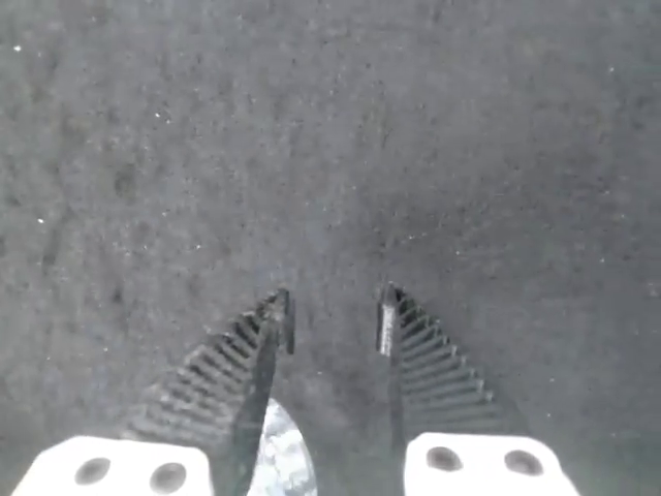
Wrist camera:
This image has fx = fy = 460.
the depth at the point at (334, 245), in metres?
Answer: Approximately 0.149 m.
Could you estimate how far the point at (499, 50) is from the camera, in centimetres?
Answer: Approximately 13.8 cm.
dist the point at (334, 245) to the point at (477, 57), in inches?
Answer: Approximately 2.8 in.
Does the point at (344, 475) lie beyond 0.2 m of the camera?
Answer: No.
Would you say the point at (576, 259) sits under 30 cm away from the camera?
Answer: Yes.
